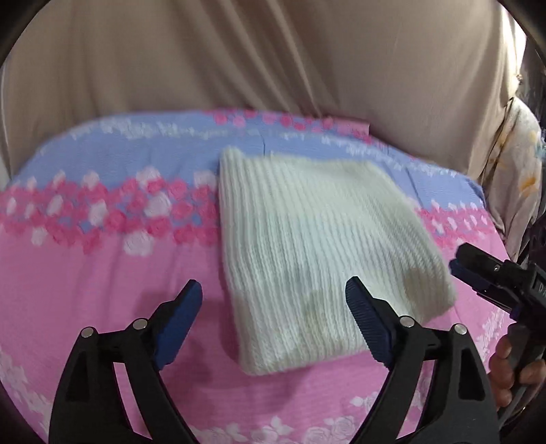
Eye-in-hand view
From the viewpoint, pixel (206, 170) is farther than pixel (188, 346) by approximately 0.13m.
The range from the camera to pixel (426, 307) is 0.15m.
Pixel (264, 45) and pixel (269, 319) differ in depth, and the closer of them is pixel (269, 319).
